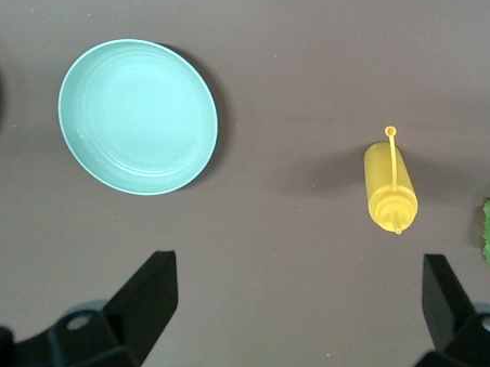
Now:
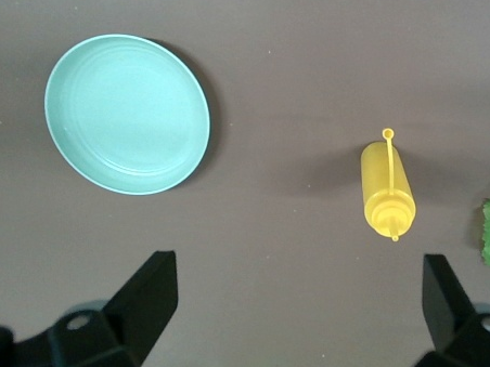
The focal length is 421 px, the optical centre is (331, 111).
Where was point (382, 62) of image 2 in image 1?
[383, 64]
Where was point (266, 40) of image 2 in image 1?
[271, 44]
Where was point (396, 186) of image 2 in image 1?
[398, 182]
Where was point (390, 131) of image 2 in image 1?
[393, 129]
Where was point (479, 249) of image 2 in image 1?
[480, 247]
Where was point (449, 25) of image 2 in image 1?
[448, 28]
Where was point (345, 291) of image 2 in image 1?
[349, 290]
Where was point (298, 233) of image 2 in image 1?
[303, 232]
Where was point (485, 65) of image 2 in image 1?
[483, 67]
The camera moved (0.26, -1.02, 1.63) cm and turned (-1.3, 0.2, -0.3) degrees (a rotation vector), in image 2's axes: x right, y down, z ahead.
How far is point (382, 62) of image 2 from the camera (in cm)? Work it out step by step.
Match in image 1: (383, 64)
Lens distortion: small
Corrected for the turn = (383, 64) rotated by (1.3, -0.2, 0.3) degrees = (382, 55)
Shift in y = 55 - 62 = -7 px, too small to triangulate
Estimated depth ~ 49.2 cm
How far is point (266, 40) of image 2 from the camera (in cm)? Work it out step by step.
Match in image 1: (271, 44)
Lens distortion: small
Corrected for the turn = (271, 44) rotated by (1.3, -0.2, 0.3) degrees = (270, 34)
Shift in y = 34 - 40 = -6 px, too small to triangulate
Estimated depth ~ 49.0 cm
